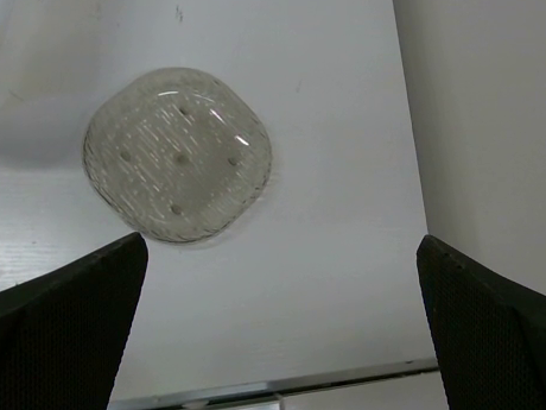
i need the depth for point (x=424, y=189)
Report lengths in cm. 45.7 cm
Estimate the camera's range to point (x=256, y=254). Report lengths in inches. 15.9 in
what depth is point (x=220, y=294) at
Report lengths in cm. 39.2 cm
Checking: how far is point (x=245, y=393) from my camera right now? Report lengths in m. 0.385 m
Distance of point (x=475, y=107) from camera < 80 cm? Yes
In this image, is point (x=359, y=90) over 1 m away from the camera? No
